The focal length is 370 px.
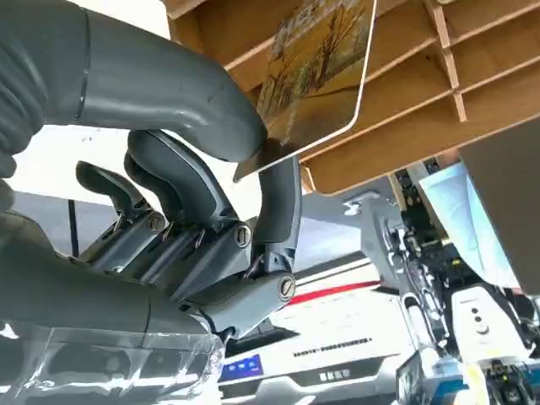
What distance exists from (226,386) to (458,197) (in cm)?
973.6

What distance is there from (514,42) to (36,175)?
416 mm

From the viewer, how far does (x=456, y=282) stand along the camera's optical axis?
1.941 metres

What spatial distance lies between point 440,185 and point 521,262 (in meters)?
0.706

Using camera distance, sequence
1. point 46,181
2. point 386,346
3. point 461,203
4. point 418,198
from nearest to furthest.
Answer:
point 46,181
point 461,203
point 418,198
point 386,346

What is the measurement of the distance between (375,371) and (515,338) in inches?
254.80

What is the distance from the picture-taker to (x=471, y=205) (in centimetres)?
85.4

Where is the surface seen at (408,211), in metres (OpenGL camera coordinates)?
(0.826, -0.053, -2.184)

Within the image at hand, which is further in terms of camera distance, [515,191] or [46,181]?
[46,181]

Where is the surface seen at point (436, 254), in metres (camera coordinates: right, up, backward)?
(0.925, -0.289, -2.030)

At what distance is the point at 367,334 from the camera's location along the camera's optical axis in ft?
25.143

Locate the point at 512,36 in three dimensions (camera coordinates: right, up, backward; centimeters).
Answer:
(12.4, 8.5, -18.7)

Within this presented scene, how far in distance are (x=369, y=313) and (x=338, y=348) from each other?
1.079 metres

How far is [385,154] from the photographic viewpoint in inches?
9.36

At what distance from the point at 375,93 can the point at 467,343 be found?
1.991 meters

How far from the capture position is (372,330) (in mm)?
7620

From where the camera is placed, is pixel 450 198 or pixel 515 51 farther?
pixel 450 198

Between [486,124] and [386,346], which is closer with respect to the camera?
[486,124]

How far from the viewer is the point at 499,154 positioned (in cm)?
28.1

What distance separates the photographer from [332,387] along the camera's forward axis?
784.9 centimetres

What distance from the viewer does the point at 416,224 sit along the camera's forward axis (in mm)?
2141

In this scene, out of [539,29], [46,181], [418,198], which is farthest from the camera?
[418,198]

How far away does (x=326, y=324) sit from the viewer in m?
8.151
